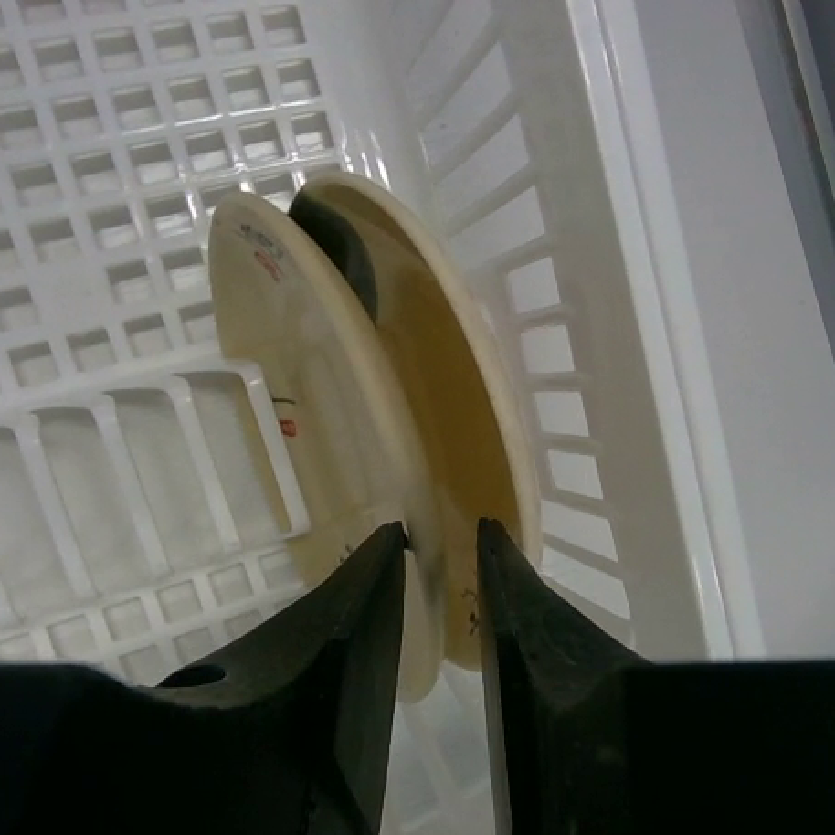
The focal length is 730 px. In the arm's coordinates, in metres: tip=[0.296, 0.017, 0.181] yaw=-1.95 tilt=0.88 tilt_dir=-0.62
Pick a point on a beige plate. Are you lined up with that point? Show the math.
Beige plate: at (289, 315)
Where the gripper would land if lowered straight down: (440, 537)
Gap right in the picture ≈ -0.027 m
Gap up in the picture ≈ 0.052 m
Picture right, in the arm's axes = (cos(yaw), sin(yaw)) = (cos(-1.95), sin(-1.95)) = (-0.370, -0.929)
Picture up, in the arm's axes = (-sin(yaw), cos(yaw)) = (0.929, -0.370)
Move = gap right × picture right + gap up × picture up = -0.027 × (-0.370, -0.929) + 0.052 × (0.929, -0.370) = (0.058, 0.006) m
New position = tip + move = (0.296, 0.017) + (0.058, 0.006) = (0.354, 0.023) m
Length of the move = √(0.058² + 0.006²) = 0.058 m
Lined up (within 0.02 m)? 0.058 ≥ 0.02, so no
